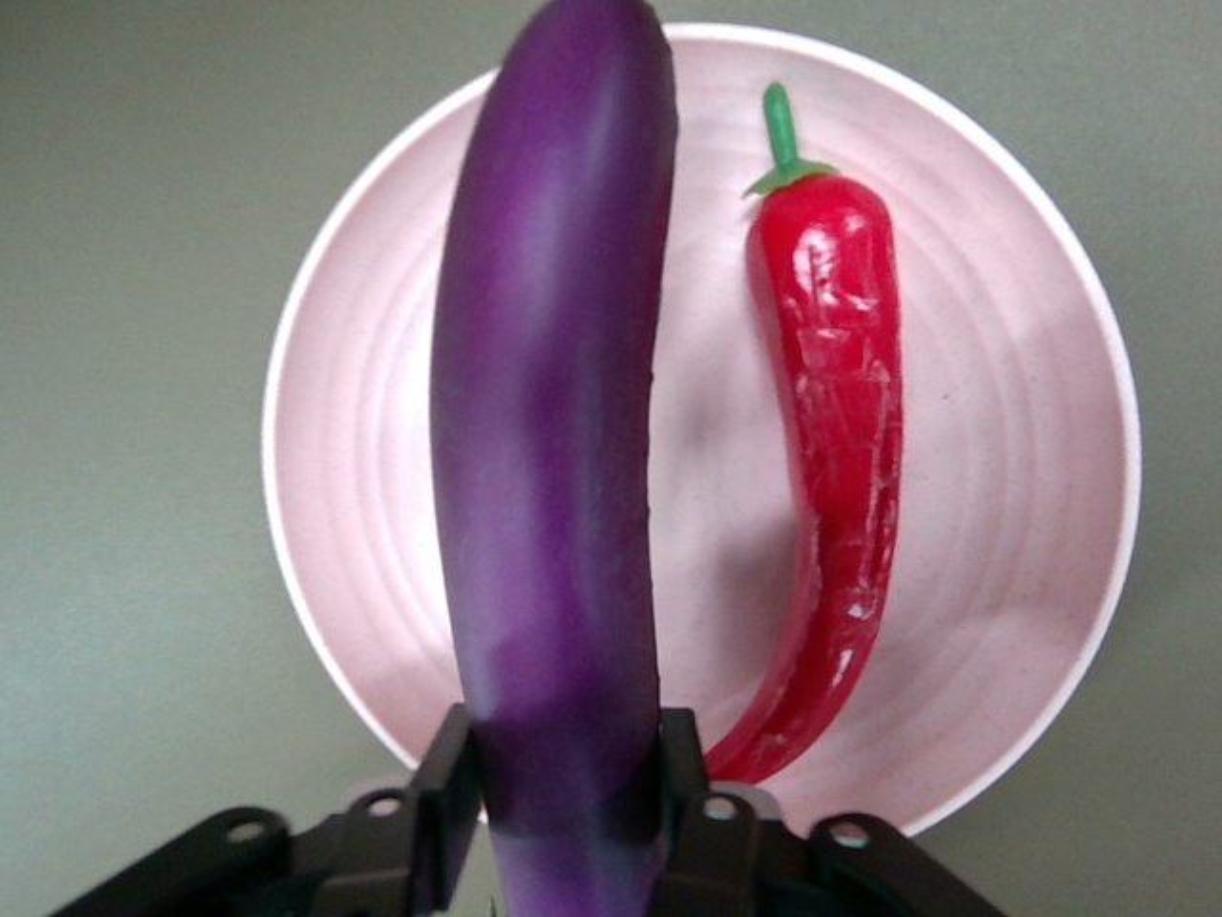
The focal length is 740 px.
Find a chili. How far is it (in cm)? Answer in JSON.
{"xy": [831, 440], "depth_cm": 15.5}
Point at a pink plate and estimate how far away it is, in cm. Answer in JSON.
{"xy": [993, 480], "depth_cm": 16.8}
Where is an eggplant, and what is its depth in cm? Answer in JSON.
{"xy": [556, 421], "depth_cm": 11.3}
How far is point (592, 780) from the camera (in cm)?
13.0
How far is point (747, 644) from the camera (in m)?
0.192
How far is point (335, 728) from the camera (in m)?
0.224
